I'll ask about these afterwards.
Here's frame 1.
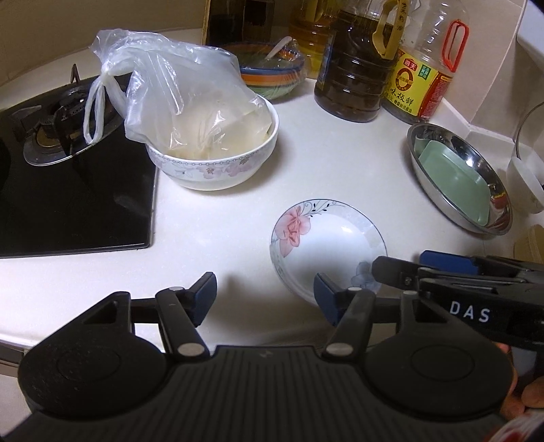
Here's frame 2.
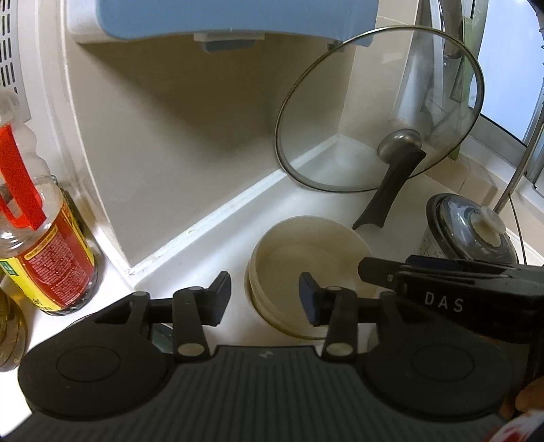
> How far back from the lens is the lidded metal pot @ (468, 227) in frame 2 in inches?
10.5 in, roughly.
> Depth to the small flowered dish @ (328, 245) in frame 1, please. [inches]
That's 8.7 in.
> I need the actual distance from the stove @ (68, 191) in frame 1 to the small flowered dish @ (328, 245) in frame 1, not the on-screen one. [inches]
Somewhere around 11.4 in.
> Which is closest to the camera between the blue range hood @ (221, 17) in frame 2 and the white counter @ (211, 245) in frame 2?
The blue range hood, by the look of it.
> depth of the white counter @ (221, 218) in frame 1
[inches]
That's 9.2 in.
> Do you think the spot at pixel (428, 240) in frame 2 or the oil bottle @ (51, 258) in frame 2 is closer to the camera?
That's the oil bottle @ (51, 258) in frame 2.
